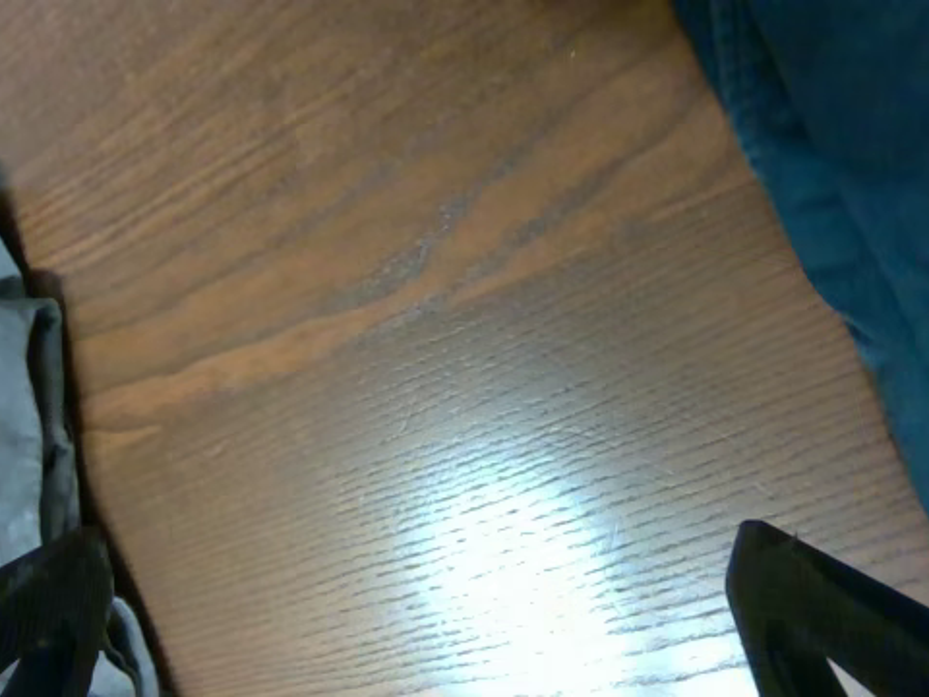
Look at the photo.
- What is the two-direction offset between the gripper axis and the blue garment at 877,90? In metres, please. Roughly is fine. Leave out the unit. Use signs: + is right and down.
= (+0.12, -0.06)
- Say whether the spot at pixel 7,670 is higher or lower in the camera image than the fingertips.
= lower
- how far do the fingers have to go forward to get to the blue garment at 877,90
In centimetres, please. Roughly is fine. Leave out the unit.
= 11
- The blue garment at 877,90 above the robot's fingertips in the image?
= yes
